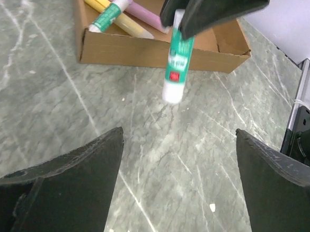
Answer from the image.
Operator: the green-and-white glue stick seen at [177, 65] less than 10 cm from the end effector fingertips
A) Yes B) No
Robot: A
